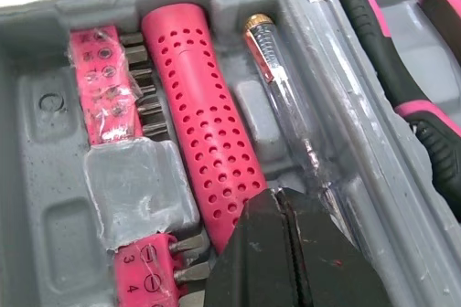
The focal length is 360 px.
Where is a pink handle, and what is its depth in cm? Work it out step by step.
Location: (200, 108)
Edges: (176, 135), (237, 113)
Size in pixels = √((237 − 176)² + (135 − 113)²) = 65 px
Real size ≈ 2.1 cm
Distance = focal length × real size ÷ size in pixels = 360 × 2.1 ÷ 65 = 11.6 cm
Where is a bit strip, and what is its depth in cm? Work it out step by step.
Location: (99, 80)
Edges: (78, 90), (130, 79)
Size in pixels = √((130 − 78)² + (90 − 79)²) = 53 px
Real size ≈ 1.7 cm
Distance = focal length × real size ÷ size in pixels = 360 × 1.7 ÷ 53 = 11.5 cm
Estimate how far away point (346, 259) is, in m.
0.07
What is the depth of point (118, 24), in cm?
12.5
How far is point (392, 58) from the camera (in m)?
0.13
